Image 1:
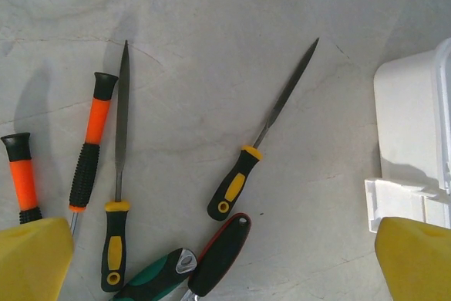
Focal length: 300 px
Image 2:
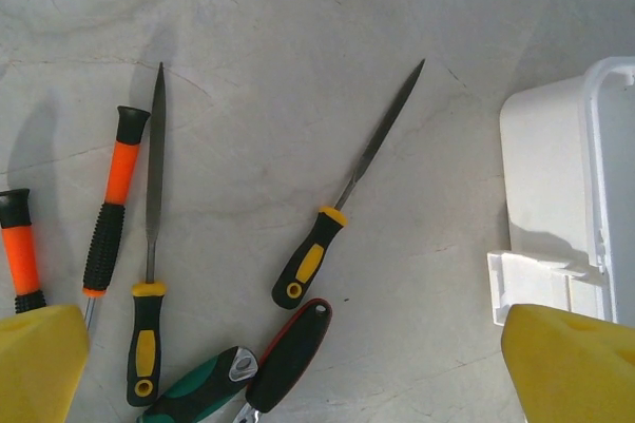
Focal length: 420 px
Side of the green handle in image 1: left.
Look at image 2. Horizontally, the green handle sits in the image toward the left.
